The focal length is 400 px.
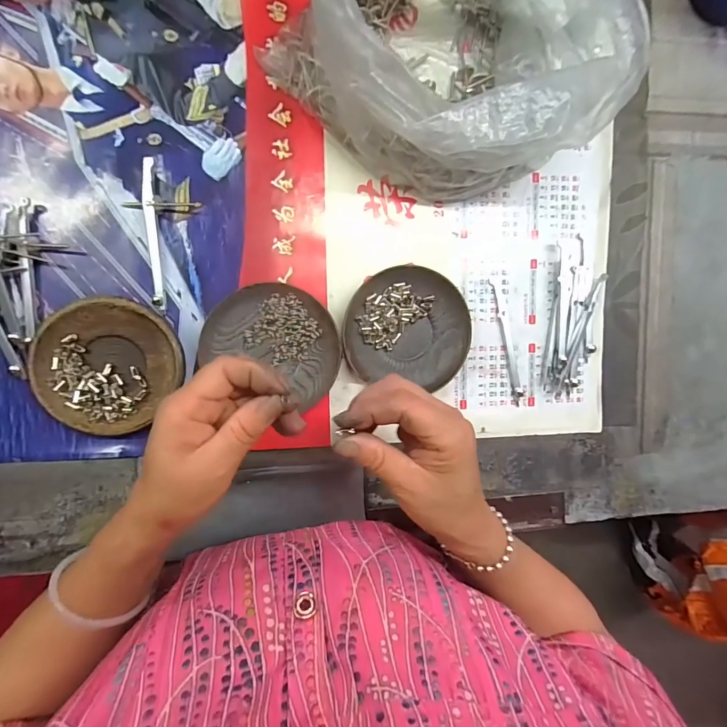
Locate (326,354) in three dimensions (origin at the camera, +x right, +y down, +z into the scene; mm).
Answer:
(-33, -8, 355)

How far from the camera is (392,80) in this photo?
0.915ft

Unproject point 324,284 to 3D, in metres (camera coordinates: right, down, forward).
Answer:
(-0.036, -0.072, 0.364)

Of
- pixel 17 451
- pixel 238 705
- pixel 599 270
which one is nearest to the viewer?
pixel 238 705

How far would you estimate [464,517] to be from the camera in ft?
0.817

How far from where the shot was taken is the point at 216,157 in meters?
0.340

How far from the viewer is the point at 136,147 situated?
331 mm

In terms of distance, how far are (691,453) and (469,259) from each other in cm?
31.7

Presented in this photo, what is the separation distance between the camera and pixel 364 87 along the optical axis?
28.4 centimetres

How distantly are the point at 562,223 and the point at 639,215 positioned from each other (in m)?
0.084

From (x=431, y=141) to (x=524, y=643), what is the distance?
0.346 m

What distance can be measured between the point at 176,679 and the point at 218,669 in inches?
0.85

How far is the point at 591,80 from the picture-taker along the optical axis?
0.306 meters

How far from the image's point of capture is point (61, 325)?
0.322 metres

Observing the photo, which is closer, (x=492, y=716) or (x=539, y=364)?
(x=492, y=716)

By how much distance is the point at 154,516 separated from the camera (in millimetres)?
238

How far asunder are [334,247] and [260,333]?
10.3 centimetres

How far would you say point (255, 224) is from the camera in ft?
1.148

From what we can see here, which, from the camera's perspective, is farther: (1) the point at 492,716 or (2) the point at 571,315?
(2) the point at 571,315

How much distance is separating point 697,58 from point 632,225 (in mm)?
174

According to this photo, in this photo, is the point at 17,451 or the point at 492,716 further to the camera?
the point at 17,451

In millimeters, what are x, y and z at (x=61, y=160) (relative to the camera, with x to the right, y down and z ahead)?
(-244, -164, 324)

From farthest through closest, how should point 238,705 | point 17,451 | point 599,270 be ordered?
point 599,270
point 17,451
point 238,705
